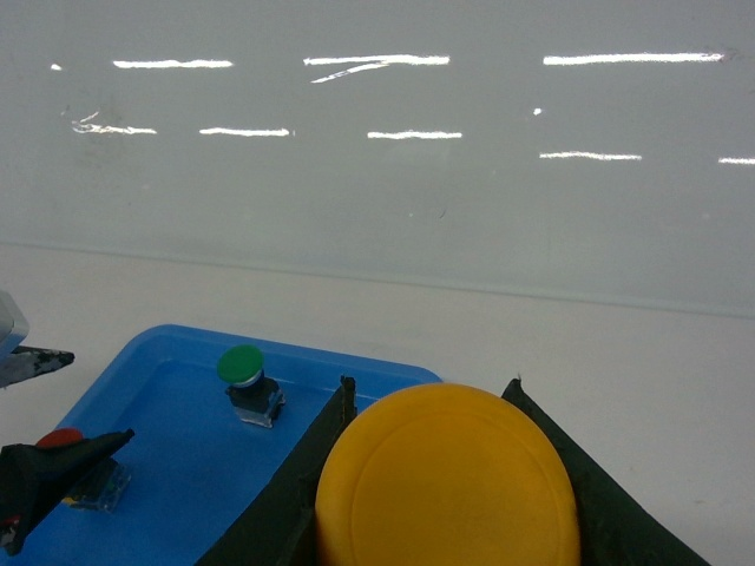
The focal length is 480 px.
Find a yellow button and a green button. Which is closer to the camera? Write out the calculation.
Yellow button: at (441, 476), depth ≈ 6.6 cm
Green button: at (240, 364), depth ≈ 37.9 cm
Compare the depths: 6.6 < 37.9
Answer: yellow button
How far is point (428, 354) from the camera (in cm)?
47.3
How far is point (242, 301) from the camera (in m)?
0.556
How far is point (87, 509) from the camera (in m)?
0.369
